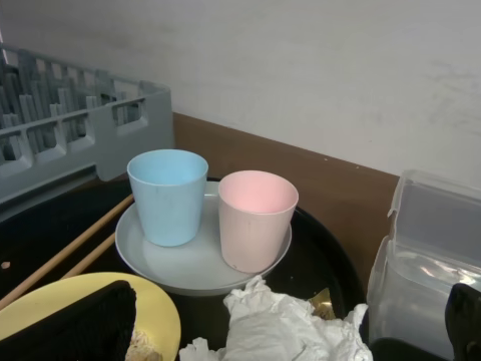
Operator: How far does the camera sit from the plate near (187, 267), in inches? Roughly is fine.
Robot: 13 in
Operator: Please report the distance between the lens and the blue cup. I need it in inches. Roughly is fine.
Robot: 14 in
Operator: Along its longest axis, how long is the blue cup, in inches? Roughly is fine.
Robot: 4 in
Operator: Verify: width of the blue cup > 5 in? Reply YES or NO.
Robot: NO
